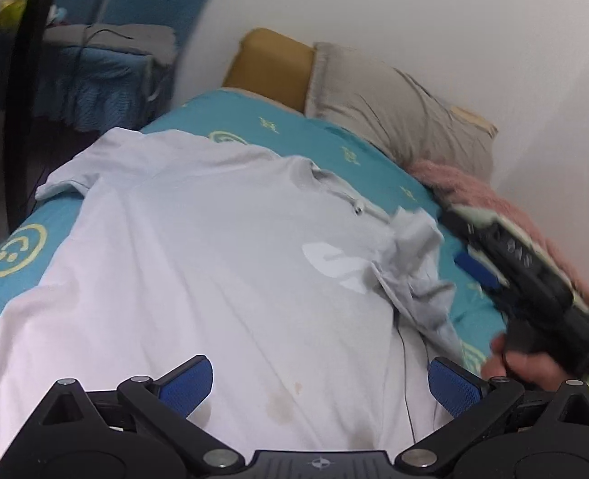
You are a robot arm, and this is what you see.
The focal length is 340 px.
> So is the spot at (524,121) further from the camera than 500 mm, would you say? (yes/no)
Yes.
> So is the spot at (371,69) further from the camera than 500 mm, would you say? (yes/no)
Yes.
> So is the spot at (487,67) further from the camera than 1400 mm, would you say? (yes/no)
No.
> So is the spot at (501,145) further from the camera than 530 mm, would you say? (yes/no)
Yes.
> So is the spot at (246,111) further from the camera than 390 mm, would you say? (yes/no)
Yes.
